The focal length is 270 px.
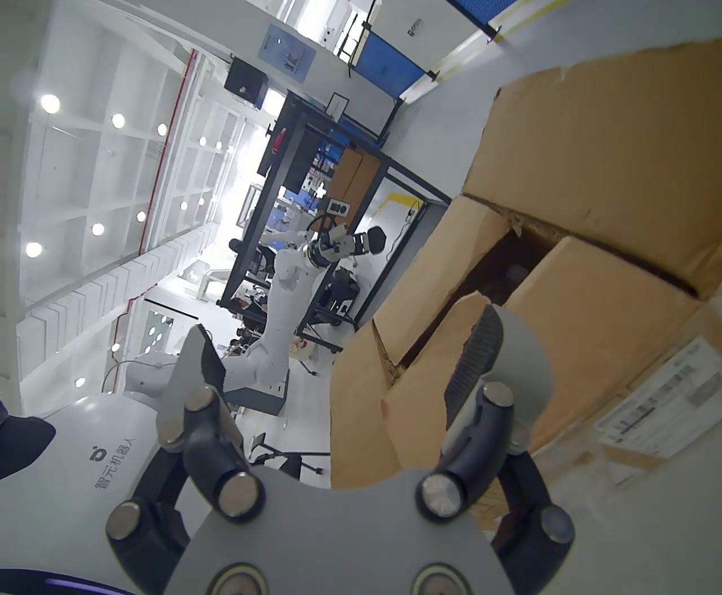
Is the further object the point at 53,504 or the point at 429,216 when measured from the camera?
the point at 429,216

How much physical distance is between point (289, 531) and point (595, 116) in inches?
10.59

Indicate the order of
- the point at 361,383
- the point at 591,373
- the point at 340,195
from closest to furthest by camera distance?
the point at 591,373 < the point at 361,383 < the point at 340,195

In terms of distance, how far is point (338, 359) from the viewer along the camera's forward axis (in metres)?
0.484

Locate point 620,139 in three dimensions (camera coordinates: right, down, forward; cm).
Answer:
(16.9, -9.8, 14.5)

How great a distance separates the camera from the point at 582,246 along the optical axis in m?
0.162

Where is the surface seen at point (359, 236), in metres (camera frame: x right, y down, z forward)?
(0.027, -0.134, 0.603)

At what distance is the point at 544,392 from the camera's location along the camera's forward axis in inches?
2.85

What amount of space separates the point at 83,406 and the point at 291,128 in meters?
0.899

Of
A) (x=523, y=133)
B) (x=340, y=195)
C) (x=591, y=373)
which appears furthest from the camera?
(x=340, y=195)

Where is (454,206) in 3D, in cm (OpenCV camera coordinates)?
(14.0, -11.8, 34.3)

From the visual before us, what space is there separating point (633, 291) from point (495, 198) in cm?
16.9

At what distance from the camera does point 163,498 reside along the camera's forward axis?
0.220 feet

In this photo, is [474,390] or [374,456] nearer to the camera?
[474,390]

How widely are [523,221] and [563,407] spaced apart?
0.519ft

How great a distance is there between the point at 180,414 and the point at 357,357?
361 mm

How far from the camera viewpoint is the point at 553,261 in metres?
0.174

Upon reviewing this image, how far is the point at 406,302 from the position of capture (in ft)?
1.262

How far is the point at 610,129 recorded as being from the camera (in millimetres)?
151

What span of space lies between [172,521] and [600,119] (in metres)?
0.289

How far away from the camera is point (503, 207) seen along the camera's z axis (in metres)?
0.255

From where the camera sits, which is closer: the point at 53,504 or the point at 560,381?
the point at 560,381

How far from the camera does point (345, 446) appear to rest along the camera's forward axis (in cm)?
33.3
